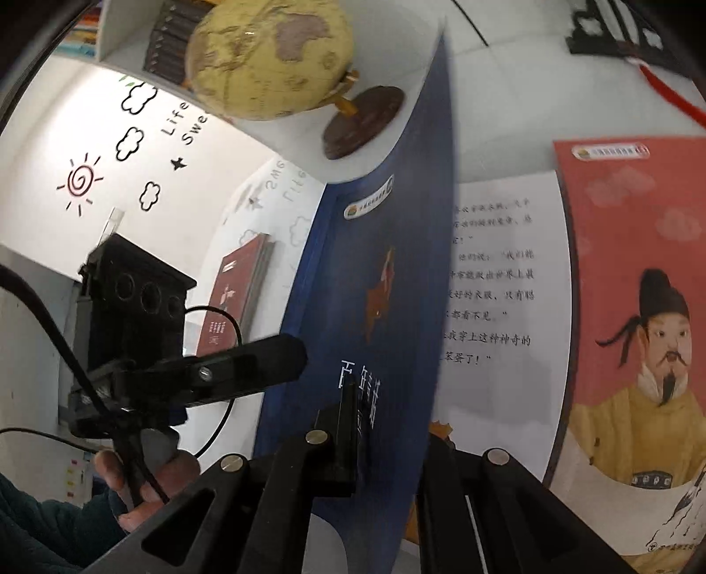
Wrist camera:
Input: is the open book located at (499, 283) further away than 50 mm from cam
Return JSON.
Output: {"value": true}
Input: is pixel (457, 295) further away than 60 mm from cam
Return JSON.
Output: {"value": true}
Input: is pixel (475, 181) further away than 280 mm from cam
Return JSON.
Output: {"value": false}
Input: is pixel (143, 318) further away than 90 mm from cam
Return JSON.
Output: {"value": true}
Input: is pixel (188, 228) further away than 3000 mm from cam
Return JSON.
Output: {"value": false}
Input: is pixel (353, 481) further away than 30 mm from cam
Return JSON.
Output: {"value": true}
